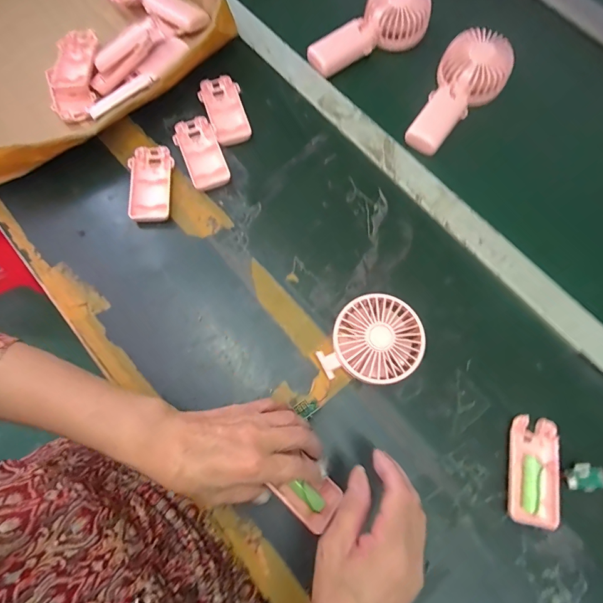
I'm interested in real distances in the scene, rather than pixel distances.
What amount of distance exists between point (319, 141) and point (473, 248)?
0.234m

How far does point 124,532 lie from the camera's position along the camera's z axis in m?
0.271

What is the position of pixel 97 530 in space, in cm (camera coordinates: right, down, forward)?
(-14.0, 15.7, 25.0)

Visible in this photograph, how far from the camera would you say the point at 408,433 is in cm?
38.0

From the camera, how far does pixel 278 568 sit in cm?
33.4

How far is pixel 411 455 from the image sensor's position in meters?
0.372

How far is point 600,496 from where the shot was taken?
1.216ft

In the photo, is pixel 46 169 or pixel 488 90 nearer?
pixel 46 169

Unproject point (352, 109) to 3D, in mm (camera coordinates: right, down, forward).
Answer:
(67, -255, 493)

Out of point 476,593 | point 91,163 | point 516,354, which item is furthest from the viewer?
point 91,163

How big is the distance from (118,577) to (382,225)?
40.6cm

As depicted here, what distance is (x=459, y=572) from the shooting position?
34.2cm

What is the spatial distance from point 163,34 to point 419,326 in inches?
19.66

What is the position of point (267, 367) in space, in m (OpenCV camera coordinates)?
(-0.037, 0.071, 0.392)

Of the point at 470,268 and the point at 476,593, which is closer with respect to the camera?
the point at 476,593

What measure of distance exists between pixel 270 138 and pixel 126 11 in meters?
0.298

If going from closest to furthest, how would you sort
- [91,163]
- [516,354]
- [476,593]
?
[476,593] → [516,354] → [91,163]

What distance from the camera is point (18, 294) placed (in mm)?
1091

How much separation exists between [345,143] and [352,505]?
41.0 cm

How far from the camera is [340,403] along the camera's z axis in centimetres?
38.6

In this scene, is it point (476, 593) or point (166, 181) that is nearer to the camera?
point (476, 593)

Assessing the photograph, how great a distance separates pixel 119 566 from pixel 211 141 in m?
0.436

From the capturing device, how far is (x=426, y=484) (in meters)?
0.362
